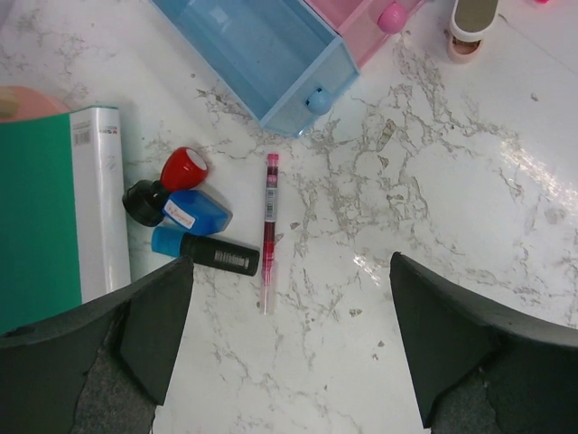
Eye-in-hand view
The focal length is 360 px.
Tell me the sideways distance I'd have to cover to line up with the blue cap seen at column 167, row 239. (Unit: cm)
Approximately 11.7cm left.
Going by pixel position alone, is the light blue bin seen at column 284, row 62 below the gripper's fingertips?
No.
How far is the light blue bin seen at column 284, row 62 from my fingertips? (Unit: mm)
Around 214mm to the light blue bin seen at column 284, row 62.
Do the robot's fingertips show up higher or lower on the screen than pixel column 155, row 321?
The robot's fingertips are higher in the picture.
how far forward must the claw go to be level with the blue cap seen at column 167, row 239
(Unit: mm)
It's 115mm.
